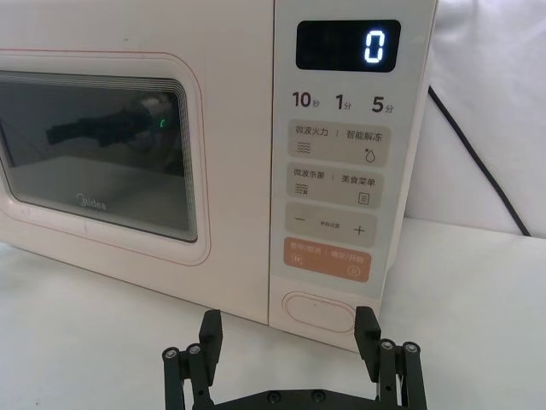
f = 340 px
> How far does the wide cream pill-shaped button at 317,312 lie from the point of view of this shot?
24.6 centimeters
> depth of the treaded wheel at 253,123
I'd need a view that shows the treaded wheel, and this one doesn't.
> Find the orange rectangular key and give the pixel.
330,259
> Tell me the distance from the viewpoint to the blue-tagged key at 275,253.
I'd need a view that shows the blue-tagged key, and this one doesn't.
> What's the distance between point 92,193 and point 321,41?
23.4 centimeters
